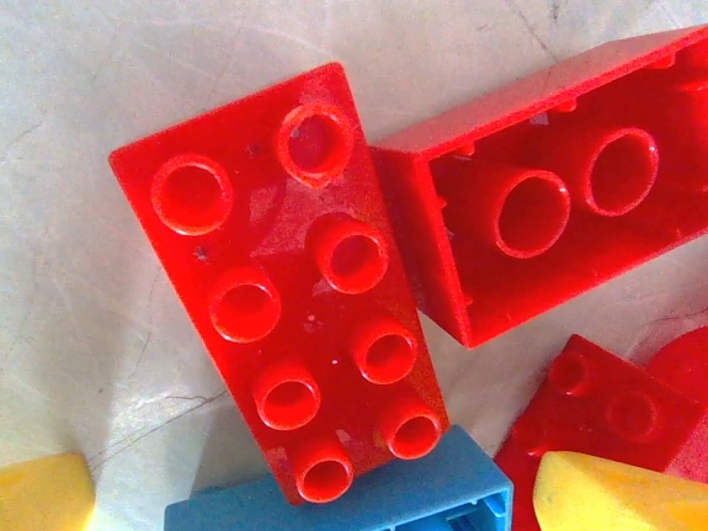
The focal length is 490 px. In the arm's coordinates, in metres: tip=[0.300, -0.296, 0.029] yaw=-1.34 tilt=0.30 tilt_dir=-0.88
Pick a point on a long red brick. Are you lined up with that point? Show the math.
Long red brick: pixel (289, 295)
Spot straight below the gripper: (311, 479)
Gap right in the picture ~ -0.006 m
Gap up in the picture ~ 0.043 m
Picture right, in the arm's axes = (cos(yaw), sin(yaw)) = (cos(-1.34), sin(-1.34)) = (0.229, -0.973)
Picture up, in the arm's axes = (-sin(yaw), cos(yaw)) = (0.973, 0.229)
Move = gap right * picture right + gap up * picture up = -0.006 * (0.229, -0.973) + 0.043 * (0.973, 0.229) = (0.040, 0.016) m
New position = tip + move = (0.300, -0.296) + (0.040, 0.016) = (0.340, -0.280) m
Length of the move = sqrt(0.040**2 + 0.016**2) = 0.043 m
Lined up (within 0.02 m)? 0.043 >= 0.02, so no
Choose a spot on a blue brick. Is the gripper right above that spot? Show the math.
Blue brick: pixel (339, 529)
Spot straight below the gripper: (311, 479)
Gap right in the picture ~ 0.001 m
Gap up in the picture ~ -0.002 m
Picture right, in the arm's axes = (cos(yaw), sin(yaw)) = (cos(-1.34), sin(-1.34)) = (0.229, -0.973)
Picture up, in the arm's axes = (-sin(yaw), cos(yaw)) = (0.973, 0.229)
Move = gap right * picture right + gap up * picture up = 0.001 * (0.229, -0.973) + (-0.002) * (0.973, 0.229) = (-0.002, -0.001) m
New position = tip + move = (0.300, -0.296) + (-0.002, -0.001) = (0.298, -0.297) m
Length of the move = sqrt((-0.002)**2 + (-0.001)**2) = 0.002 m
Lined up (within 0.02 m)? 0.002 < 0.02, so yes
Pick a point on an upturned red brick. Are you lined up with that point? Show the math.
Upturned red brick: pixel (560, 210)
Spot straight below the gripper: (311, 479)
Gap right in the picture ~ 0.035 m
Gap up in the picture ~ 0.052 m
Picture right, in the arm's axes = (cos(yaw), sin(yaw)) = (cos(-1.34), sin(-1.34)) = (0.229, -0.973)
Picture up, in the arm's axes = (-sin(yaw), cos(yaw)) = (0.973, 0.229)
Move = gap right * picture right + gap up * picture up = 0.035 * (0.229, -0.973) + 0.052 * (0.973, 0.229) = (0.059, -0.022) m
New position = tip + move = (0.300, -0.296) + (0.059, -0.022) = (0.359, -0.318) m
Length of the move = sqrt(0.059**2 + (-0.022)**2) = 0.063 m
Lined up (within 0.02 m)? 0.063 >= 0.02, so no
